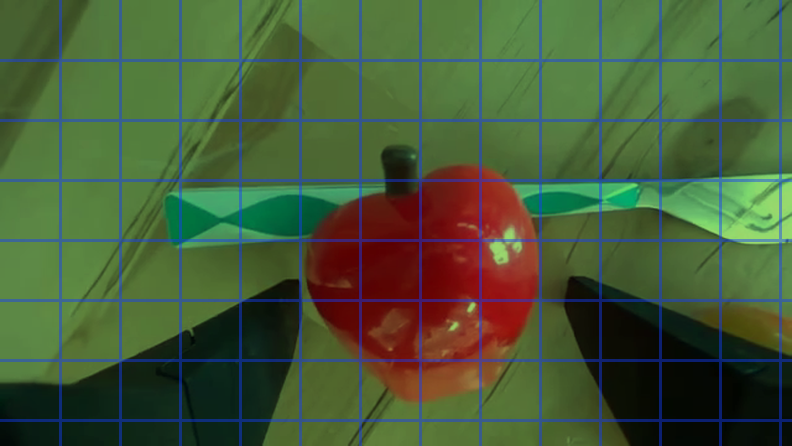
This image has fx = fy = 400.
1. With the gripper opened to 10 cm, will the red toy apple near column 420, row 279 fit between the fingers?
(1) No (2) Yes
(2) Yes
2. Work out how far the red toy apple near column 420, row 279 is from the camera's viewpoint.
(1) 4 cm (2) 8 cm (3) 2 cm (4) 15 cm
(2) 8 cm
